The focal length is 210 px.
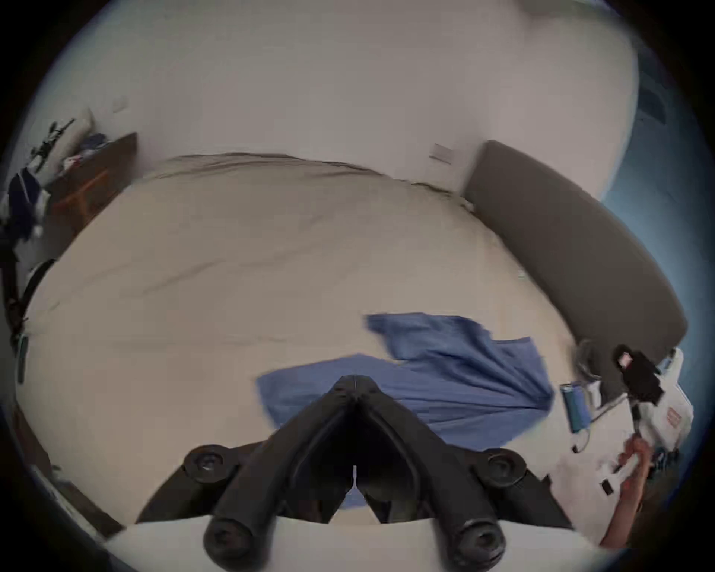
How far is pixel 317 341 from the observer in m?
0.350

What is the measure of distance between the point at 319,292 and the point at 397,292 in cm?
18.1

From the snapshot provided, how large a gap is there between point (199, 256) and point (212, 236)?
0.082m

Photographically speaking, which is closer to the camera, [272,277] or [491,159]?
[272,277]

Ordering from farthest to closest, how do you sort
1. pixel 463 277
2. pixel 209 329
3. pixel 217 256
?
pixel 463 277
pixel 217 256
pixel 209 329

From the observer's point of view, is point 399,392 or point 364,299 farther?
point 364,299

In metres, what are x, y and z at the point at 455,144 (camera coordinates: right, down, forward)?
(0.624, -0.911, 1.060)

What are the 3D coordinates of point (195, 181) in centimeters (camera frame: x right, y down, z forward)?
(-69.4, -44.9, 65.6)

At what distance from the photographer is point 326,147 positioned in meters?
1.018

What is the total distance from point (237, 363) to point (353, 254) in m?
0.373

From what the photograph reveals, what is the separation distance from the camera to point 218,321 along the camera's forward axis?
320mm

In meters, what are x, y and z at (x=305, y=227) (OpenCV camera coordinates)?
(-0.148, -0.169, 0.578)

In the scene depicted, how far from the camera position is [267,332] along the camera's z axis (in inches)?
13.23

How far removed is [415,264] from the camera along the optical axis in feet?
1.913

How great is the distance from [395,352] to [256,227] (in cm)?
47.7

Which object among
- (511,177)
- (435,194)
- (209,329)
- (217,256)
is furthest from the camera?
(435,194)

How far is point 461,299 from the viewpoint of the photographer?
52.5 cm

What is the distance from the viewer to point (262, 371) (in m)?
0.288

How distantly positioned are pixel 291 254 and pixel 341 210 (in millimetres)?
297

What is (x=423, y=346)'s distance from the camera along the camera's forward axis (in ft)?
1.269

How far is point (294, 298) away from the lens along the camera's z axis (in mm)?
400

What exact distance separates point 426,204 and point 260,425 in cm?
109.3
